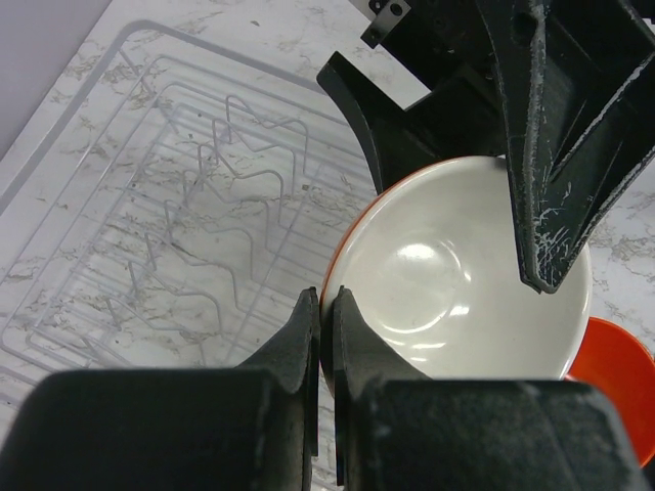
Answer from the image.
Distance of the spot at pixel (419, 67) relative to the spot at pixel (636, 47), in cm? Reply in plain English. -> Best guess: 10 centimetres.
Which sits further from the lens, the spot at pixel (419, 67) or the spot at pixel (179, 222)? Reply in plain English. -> That's the spot at pixel (179, 222).
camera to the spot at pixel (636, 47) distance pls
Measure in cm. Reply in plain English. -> 13 centimetres or so.
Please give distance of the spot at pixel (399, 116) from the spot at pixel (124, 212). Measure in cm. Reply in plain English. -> Best guess: 33 centimetres.
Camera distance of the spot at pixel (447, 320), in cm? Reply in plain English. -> That's 18 centimetres.
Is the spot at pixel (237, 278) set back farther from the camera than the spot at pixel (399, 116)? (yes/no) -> yes
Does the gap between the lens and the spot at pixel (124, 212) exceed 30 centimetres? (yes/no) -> yes
